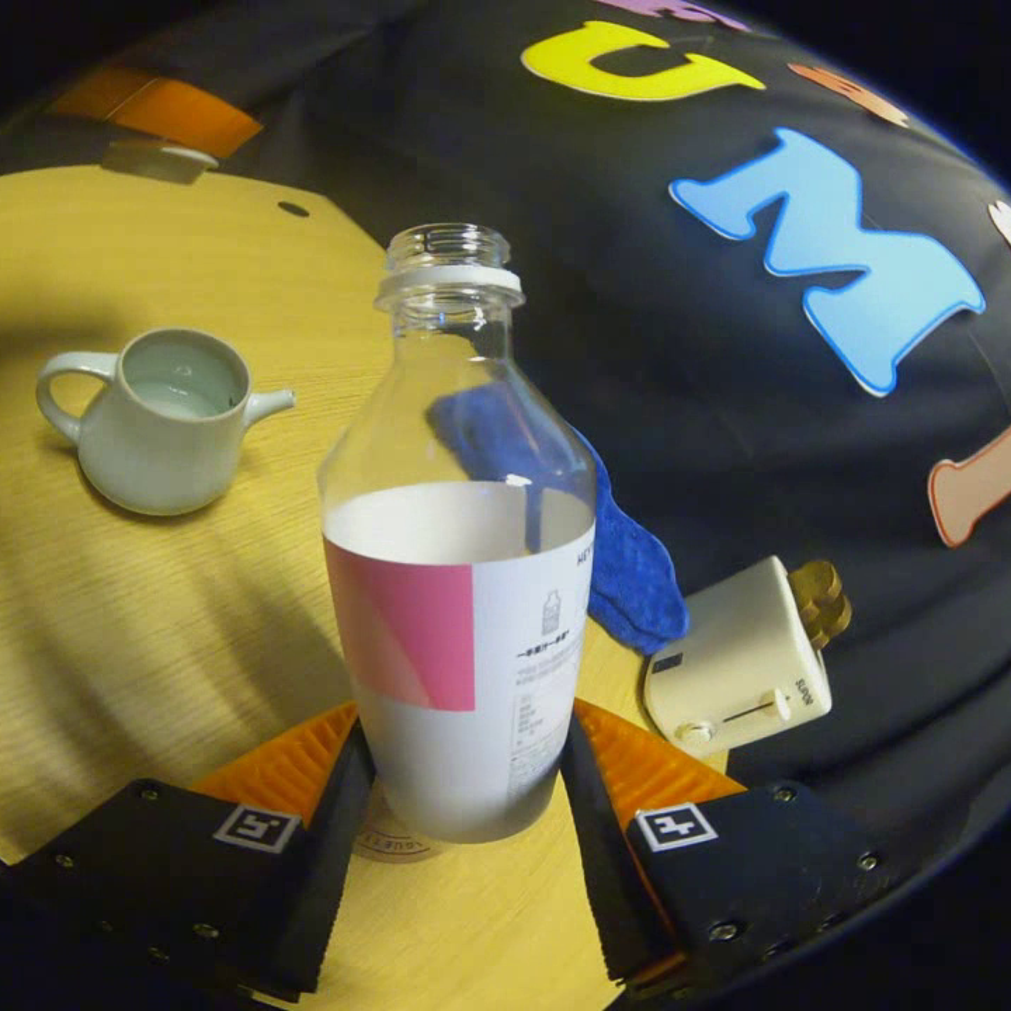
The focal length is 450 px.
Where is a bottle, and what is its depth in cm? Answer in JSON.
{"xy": [458, 465], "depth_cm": 7.2}
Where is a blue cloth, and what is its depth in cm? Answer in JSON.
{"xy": [633, 601], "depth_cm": 35.3}
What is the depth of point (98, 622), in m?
0.140
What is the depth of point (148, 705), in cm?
13.6
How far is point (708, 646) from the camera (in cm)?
30.8
